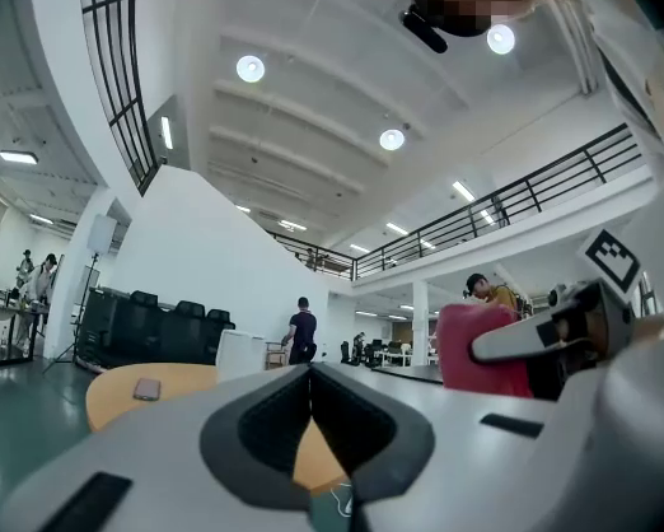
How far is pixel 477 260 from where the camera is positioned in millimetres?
3328

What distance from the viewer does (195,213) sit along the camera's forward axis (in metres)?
2.94

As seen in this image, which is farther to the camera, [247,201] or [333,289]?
[247,201]

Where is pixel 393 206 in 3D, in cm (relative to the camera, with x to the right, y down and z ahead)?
(221.7, -210.1, 664.9)

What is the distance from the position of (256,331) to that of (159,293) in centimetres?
174.0

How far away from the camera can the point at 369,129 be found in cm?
496.0

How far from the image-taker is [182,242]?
271.1 centimetres

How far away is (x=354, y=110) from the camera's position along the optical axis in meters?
4.43

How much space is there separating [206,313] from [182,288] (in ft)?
1.92

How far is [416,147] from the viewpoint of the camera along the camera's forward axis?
5254 millimetres

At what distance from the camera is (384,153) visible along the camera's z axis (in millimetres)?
5725

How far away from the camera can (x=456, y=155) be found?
4.52m

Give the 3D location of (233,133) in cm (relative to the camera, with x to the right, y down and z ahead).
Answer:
(-296.8, -422.3, 484.8)

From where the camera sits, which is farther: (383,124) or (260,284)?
(383,124)

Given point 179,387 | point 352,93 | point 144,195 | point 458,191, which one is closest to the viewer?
point 179,387

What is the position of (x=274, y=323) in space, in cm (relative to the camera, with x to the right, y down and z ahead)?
(-102.4, 104.4, 325.2)

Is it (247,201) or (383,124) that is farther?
(247,201)

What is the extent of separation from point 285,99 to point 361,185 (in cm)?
398.9

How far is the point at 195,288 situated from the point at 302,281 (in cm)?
199.5

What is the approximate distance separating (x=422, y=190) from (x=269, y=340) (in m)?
6.05

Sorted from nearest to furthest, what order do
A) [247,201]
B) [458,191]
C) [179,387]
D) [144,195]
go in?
[179,387] < [144,195] < [458,191] < [247,201]

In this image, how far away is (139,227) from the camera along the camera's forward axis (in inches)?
91.80

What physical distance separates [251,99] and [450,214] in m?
6.00
